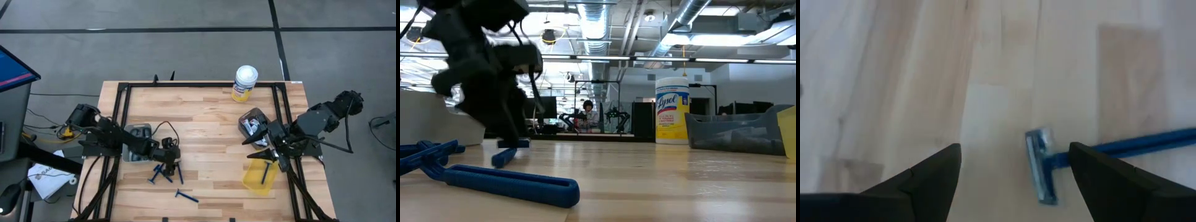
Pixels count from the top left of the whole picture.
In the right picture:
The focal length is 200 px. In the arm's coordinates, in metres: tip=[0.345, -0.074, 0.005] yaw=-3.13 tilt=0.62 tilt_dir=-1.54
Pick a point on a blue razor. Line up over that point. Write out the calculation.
Blue razor: pixel (1040, 166)
Going straight down, the gripper lands at: (1015, 150)
Offset right in the picture ≈ 0.015 m
Offset up in the picture ≈ -0.010 m
Picture right, in the arm's axes = (cos(yaw), sin(yaw)) = (cos(-3.13), sin(-3.13)) = (-1.000, -0.012)
Picture up, in the arm's axes = (-sin(yaw), cos(yaw)) = (0.012, -1.000)
Move = offset right * picture right + offset up * picture up = 0.015 * (-1.000, -0.012) + (-0.010) * (0.012, -1.000) = (-0.015, 0.010) m
Goal = tip + move = (0.345, -0.074) + (-0.015, 0.010) = (0.330, -0.064) m
Distance to move = sqrt((-0.015)^2 + 0.010^2) = 0.018 m
Lined up already (within 0.02 m)? 0.018 < 0.02, so yes
